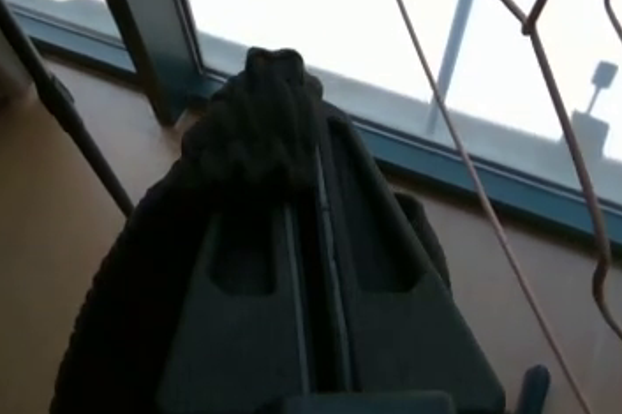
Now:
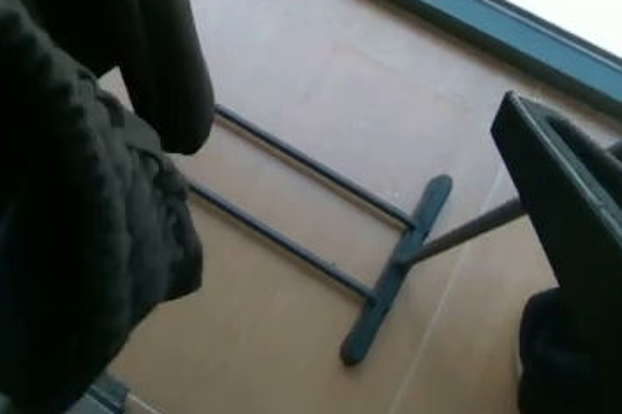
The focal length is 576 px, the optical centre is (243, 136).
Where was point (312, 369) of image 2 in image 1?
out of view
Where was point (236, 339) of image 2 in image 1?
out of view
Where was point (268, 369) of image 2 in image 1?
out of view
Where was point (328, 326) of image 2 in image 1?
out of view
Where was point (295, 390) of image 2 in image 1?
out of view
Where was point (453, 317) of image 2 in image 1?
out of view
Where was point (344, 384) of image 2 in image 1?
out of view
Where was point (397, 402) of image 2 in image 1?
out of view
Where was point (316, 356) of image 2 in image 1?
out of view
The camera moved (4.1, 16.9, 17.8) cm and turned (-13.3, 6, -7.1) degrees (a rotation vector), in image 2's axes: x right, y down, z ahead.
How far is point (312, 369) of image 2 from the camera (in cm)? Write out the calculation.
Match in image 1: out of view, so can't triangulate
Depth by eye ≈ 98.6 cm
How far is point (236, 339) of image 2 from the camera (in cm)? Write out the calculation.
Match in image 1: out of view, so can't triangulate
Depth by eye ≈ 100.5 cm
